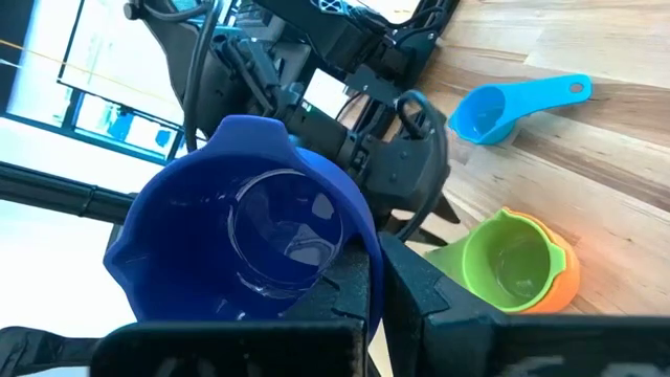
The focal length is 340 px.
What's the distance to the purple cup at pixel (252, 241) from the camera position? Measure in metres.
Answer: approx. 0.142 metres
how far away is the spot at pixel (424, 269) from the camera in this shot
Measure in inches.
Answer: approx. 3.0 inches
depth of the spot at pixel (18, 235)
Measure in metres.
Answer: approx. 2.460 metres
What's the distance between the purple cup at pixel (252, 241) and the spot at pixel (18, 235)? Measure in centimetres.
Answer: approx. 330.6 centimetres
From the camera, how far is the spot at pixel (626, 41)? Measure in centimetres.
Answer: approx. 30.7 centimetres
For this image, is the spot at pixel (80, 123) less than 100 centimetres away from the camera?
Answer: no
